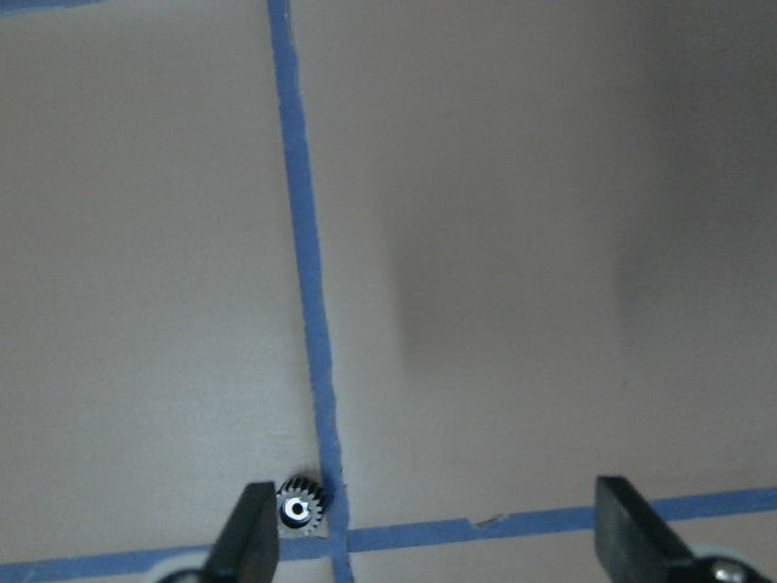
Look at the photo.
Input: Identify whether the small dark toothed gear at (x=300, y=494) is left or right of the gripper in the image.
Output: left
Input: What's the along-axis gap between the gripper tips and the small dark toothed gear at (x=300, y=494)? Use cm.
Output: 7.0 cm
